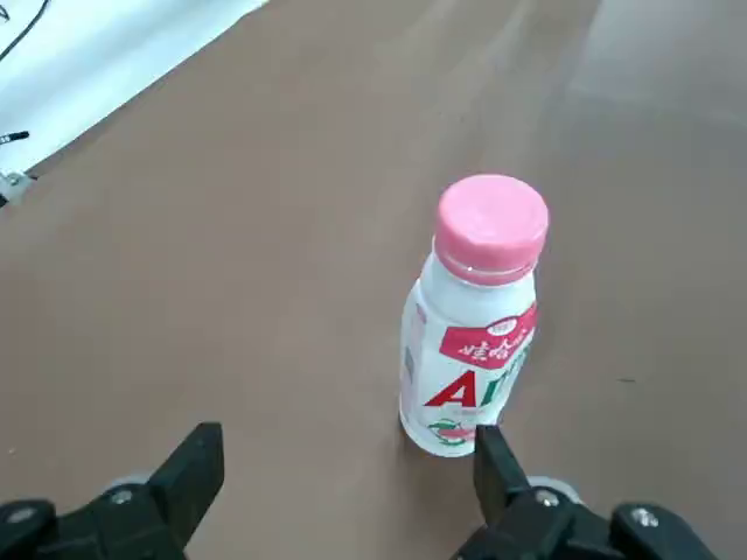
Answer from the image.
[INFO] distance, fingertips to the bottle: 6.9 centimetres
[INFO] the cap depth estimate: 15.9 centimetres
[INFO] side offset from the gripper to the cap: 4.8 centimetres right
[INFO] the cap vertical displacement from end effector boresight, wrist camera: 7.2 centimetres up
